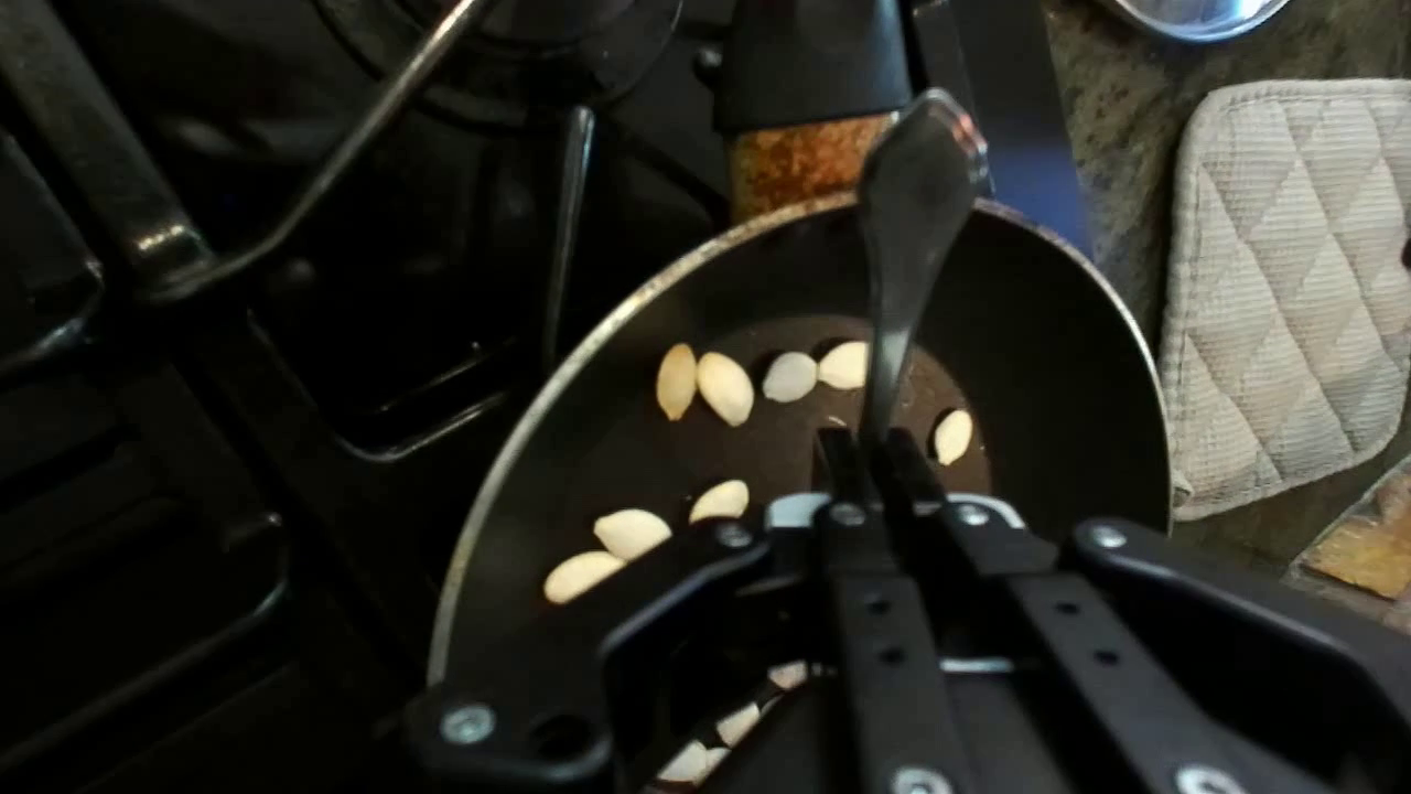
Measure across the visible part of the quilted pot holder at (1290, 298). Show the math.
Physical size ≈ 20.3 cm
Edges: (1284, 81), (1284, 491)
Size in pixels = 491 − 81 = 410 px
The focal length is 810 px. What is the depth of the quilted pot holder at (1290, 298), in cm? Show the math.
Distance from the camera = focal length × physical size ÷ size in pixels = 810 × 20.3 ÷ 410 = 40.1 cm
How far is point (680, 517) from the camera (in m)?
0.20
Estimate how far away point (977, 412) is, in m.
0.24
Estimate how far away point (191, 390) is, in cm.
17.8
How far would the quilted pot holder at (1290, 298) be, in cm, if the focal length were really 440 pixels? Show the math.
Distance from the camera = focal length × physical size ÷ size in pixels = 440 × 20.3 ÷ 410 = 21.8 cm
